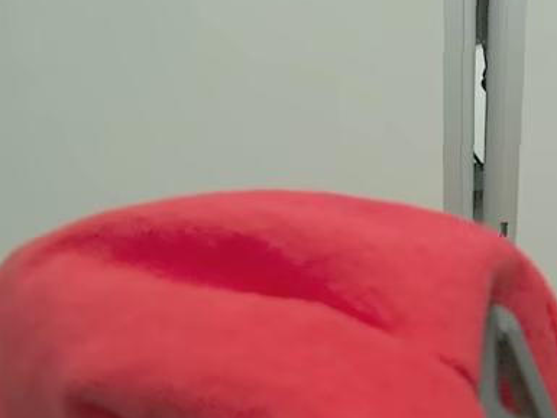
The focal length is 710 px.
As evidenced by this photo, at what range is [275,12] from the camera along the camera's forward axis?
2.252ft

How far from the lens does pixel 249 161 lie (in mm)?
712

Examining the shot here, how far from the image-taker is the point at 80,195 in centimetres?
72.4

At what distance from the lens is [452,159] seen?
2.300 ft

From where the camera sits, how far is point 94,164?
0.72 m

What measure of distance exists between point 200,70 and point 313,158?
0.13 meters

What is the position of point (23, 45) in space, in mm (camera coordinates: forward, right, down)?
(704, -213, -138)

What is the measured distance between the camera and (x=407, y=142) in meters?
0.70

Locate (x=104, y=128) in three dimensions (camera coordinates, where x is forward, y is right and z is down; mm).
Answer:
(712, -151, -70)

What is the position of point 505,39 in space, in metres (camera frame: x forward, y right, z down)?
(0.677, 0.216, -0.166)

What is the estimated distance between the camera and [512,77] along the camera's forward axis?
2.236ft

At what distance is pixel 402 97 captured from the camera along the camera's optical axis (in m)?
0.69

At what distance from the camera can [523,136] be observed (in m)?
0.69
